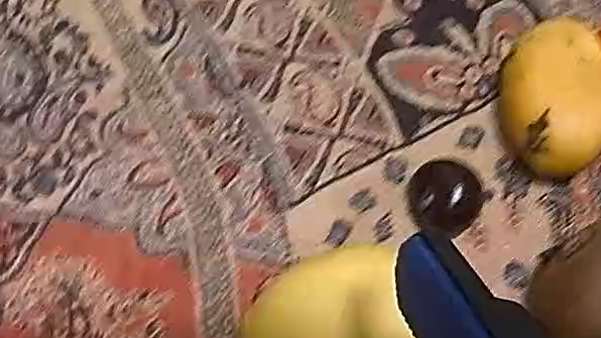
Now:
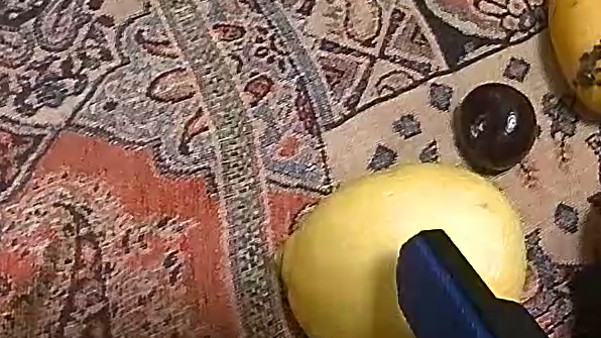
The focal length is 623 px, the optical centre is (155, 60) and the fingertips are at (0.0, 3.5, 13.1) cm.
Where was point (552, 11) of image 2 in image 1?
[505, 80]
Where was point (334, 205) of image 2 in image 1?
[296, 273]
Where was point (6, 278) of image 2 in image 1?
out of view
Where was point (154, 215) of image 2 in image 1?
[136, 290]
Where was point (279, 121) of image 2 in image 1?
[246, 201]
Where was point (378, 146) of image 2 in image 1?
[335, 221]
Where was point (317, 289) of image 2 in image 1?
out of view
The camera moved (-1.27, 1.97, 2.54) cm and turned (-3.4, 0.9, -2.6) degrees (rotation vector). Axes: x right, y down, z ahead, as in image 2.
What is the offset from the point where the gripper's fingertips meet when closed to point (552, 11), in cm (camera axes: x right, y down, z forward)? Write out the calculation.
Same point in image 1: (505, 80)
Lens distortion: too large to triangulate
Depth by eye ≈ 19.7 cm
Right of the camera ≈ 14.7 cm
Down from the camera ≈ -1.8 cm
Offset = (right, down, depth) − fingertips = (14.7, -1.8, 19.7) − (0.0, 3.5, 13.1) = (14.7, -5.3, 6.6) cm
Is that point where the fingertips would close? no
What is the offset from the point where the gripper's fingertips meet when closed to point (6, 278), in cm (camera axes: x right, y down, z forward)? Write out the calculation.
Same point in image 1: out of view, so can't triangulate
Depth by eye ≈ 16.4 cm
Right of the camera ≈ -4.2 cm
Down from the camera ≈ 6.1 cm
Offset = (right, down, depth) − fingertips = (-4.2, 6.1, 16.4) − (0.0, 3.5, 13.1) = (-4.2, 2.6, 3.3) cm
Is that point where the fingertips would close? no
